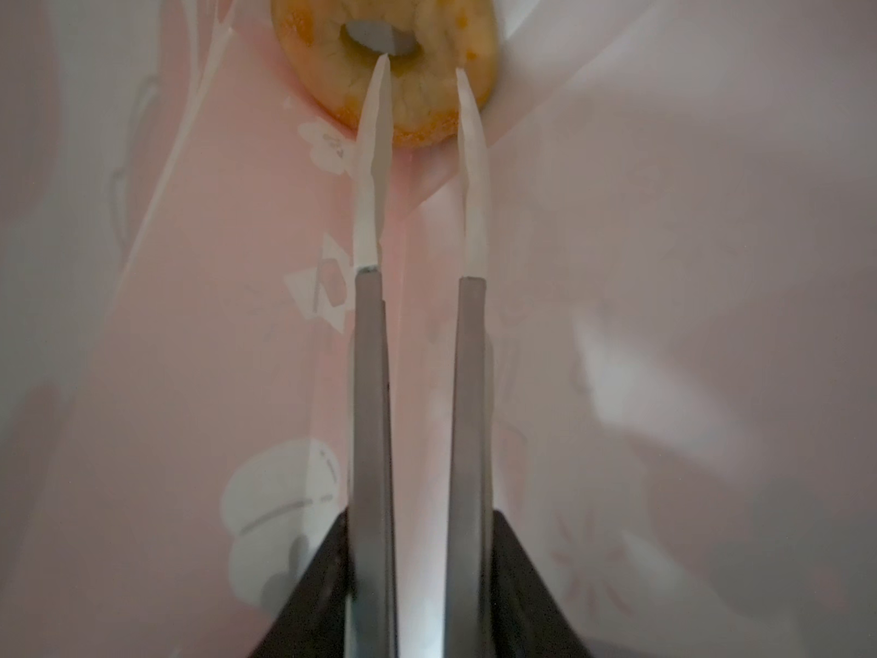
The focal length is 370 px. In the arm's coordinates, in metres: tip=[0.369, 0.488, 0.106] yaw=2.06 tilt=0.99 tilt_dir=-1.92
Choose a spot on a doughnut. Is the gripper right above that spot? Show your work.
Doughnut: at (454, 26)
Going straight down, the gripper lands at: (556, 479)
Gap right in the picture ≈ -0.005 m
Gap up in the picture ≈ 0.173 m
Picture right, in the arm's axes = (cos(yaw), sin(yaw)) = (cos(2.06), sin(2.06)) = (-0.470, 0.883)
Picture up, in the arm's axes = (-sin(yaw), cos(yaw)) = (-0.883, -0.470)
Move = gap right * picture right + gap up * picture up = -0.005 * (-0.470, 0.883) + 0.173 * (-0.883, -0.470) = (-0.150, -0.086) m
Target = tip + move = (0.369, 0.488) + (-0.150, -0.086) = (0.219, 0.402) m
Distance to move = sqrt((-0.150)^2 + (-0.086)^2) = 0.173 m
Lined up (within 0.02 m)? 0.173 >= 0.02, so no
